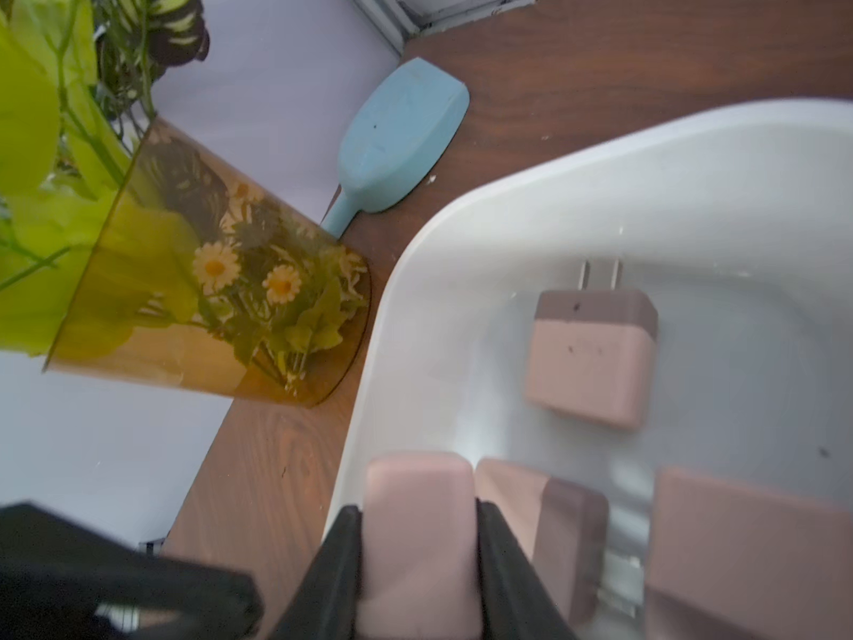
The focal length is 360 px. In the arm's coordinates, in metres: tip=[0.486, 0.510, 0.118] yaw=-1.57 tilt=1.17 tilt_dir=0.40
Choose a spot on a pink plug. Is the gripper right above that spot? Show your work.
Pink plug: at (417, 582)
Going straight down, the gripper lands at: (406, 526)
Offset right in the picture ≈ 0.010 m
Offset up in the picture ≈ -0.011 m
Picture right, in the arm's axes = (cos(yaw), sin(yaw)) = (cos(-1.57), sin(-1.57)) = (0.001, -1.000)
Picture up, in the arm's axes = (-sin(yaw), cos(yaw)) = (1.000, 0.001)
Move = offset right · picture right + offset up · picture up = 0.010 · (0.001, -1.000) + (-0.011) · (1.000, 0.001) = (-0.011, -0.010) m
New position = tip + move = (0.486, 0.510) + (-0.011, -0.010) = (0.475, 0.500) m
Distance to move = √((-0.011)² + (-0.010)²) = 0.015 m
Lined up (within 0.02 m)? 0.015 < 0.02, so yes
